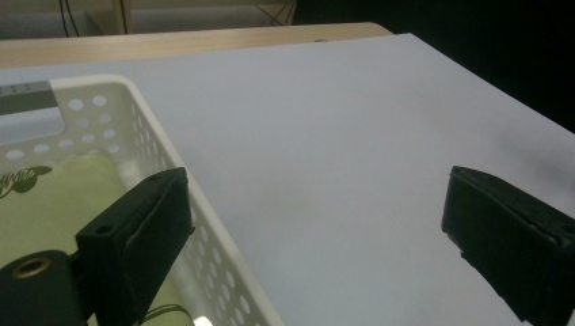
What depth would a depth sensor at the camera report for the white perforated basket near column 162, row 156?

The range from the camera to the white perforated basket near column 162, row 156 is 182 mm.

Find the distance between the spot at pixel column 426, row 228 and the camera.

Measured from the camera, the spot at pixel column 426, row 228 is 279 mm away.

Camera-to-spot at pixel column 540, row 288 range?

The range from the camera to the spot at pixel column 540, row 288 is 61 mm.

